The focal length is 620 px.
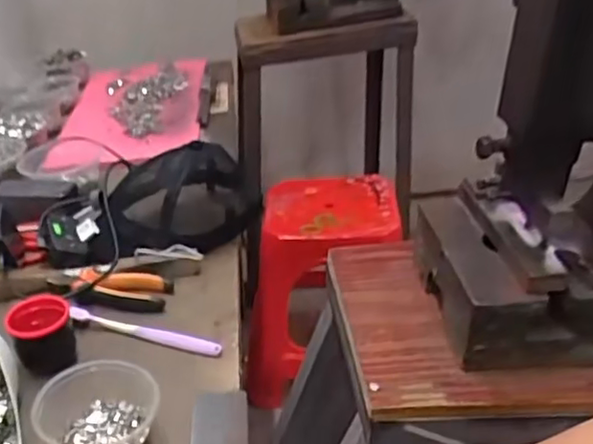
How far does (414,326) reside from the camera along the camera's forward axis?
70.9 cm

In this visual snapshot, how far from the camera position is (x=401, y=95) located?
184.9cm

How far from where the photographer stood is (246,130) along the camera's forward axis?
1065 millimetres

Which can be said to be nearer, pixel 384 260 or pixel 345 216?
pixel 384 260

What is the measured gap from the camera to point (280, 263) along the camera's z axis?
1364mm

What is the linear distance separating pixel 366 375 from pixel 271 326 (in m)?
0.782

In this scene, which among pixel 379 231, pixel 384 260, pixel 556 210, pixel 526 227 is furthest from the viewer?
pixel 379 231

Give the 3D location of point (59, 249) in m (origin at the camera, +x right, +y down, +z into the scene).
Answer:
(-0.285, 0.030, 0.720)

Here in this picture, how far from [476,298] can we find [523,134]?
0.150m

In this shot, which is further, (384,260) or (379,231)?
(379,231)

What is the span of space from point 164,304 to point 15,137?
0.574 meters

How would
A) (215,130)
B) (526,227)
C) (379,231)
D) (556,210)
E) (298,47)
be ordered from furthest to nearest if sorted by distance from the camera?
(298,47) > (379,231) > (215,130) > (526,227) > (556,210)

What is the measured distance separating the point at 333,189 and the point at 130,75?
1.739 feet

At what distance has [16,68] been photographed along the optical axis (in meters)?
1.338

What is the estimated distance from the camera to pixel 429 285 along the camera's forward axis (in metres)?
0.762

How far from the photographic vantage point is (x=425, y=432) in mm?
616

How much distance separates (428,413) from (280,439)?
42.5 cm

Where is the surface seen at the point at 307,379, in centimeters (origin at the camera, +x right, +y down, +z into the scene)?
(1.5, 23.5, 93.0)

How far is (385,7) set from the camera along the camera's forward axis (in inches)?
68.35

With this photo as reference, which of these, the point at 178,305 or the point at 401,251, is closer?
the point at 178,305

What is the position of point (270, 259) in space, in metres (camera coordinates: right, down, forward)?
(-0.061, 0.085, 1.379)

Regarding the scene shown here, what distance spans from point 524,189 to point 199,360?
33.5 centimetres

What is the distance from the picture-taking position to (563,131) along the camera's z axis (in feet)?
2.008
